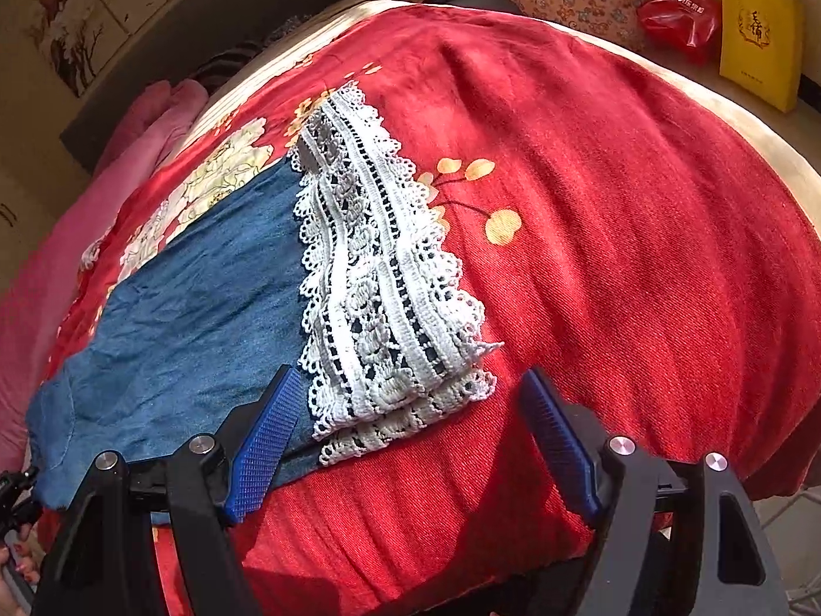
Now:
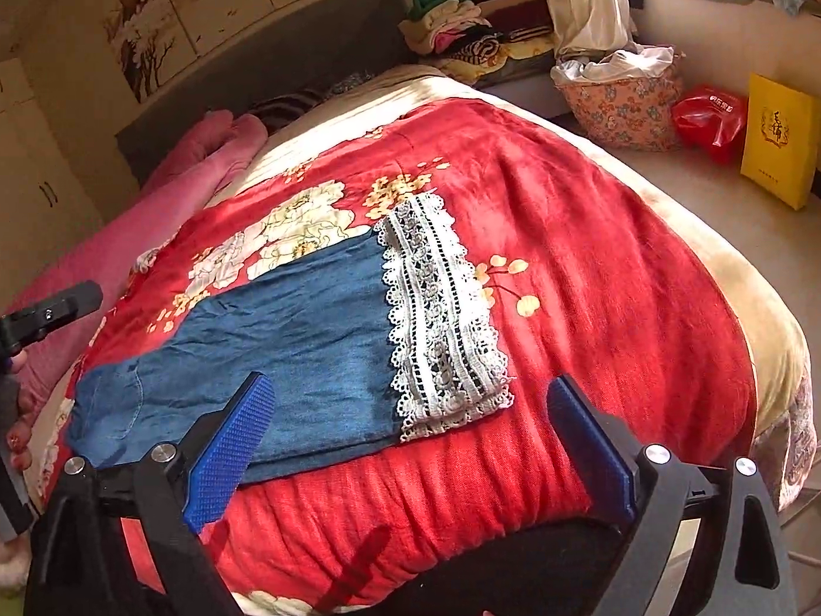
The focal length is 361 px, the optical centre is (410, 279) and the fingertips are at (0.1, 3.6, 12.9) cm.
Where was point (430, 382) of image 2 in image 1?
[350, 352]
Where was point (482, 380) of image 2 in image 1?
[440, 349]
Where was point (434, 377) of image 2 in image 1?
[356, 342]
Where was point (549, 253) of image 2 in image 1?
[524, 143]
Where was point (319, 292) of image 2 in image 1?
[222, 246]
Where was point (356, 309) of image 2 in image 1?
[263, 260]
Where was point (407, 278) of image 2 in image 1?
[323, 201]
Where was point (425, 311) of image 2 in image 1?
[348, 242]
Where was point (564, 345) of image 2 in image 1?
[572, 286]
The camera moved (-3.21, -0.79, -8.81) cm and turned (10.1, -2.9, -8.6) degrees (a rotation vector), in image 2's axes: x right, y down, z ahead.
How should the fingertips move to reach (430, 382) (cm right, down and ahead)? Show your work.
Same point in image 1: (350, 352)
Lens distortion: small
With the camera's turn undone = (350, 352) rotated by (-10.1, 2.9, 8.6) degrees = (350, 411)
Parallax in x = 350 − 430 = -80 px
Pixels from centre = 350 − 410 = -60 px
Depth = (focal length × move right − pixels from centre × move ahead) ÷ parallax = (361 × (-3.21) − (-60) × (-8.81)) ÷ (-80) = (-1158.81 − 528.6) ÷ (-80) = -1687.41 ÷ (-80) = 21.1 cm
Right of the camera ≈ 1.2 cm
Down from the camera ≈ 6.2 cm
Offset = (right, down, depth) − fingertips = (1.2, 6.2, 21.1) − (0.1, 3.6, 12.9) = (1.1, 2.6, 8.2) cm
Between the fingers? no
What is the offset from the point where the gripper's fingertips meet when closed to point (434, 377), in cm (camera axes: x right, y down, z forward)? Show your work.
Same point in image 1: (356, 342)
Lens distortion: small
With the camera's turn undone = (356, 342) rotated by (-10.1, 2.9, 8.6) degrees = (358, 401)
Parallax in x = 358 − 434 = -76 px
Pixels from centre = 358 − 410 = -52 px
Depth = (focal length × move right − pixels from centre × move ahead) ÷ parallax = (361 × (-3.21) − (-52) × (-8.81)) ÷ (-76) = (-1158.81 − 458.12) ÷ (-76) = -1616.93 ÷ (-76) = 21.3 cm
Right of the camera = (x − centre x) × depth ÷ focal length = (434 − 410) × 21.3 ÷ 361 = 1.4 cm
Down from the camera = (y − centre y) × depth ÷ focal length = (377 − 279) × 21.3 ÷ 361 = 5.8 cm
Offset = (right, down, depth) − fingertips = (1.4, 5.8, 21.3) − (0.1, 3.6, 12.9) = (1.3, 2.2, 8.4) cm
Between the fingers? no
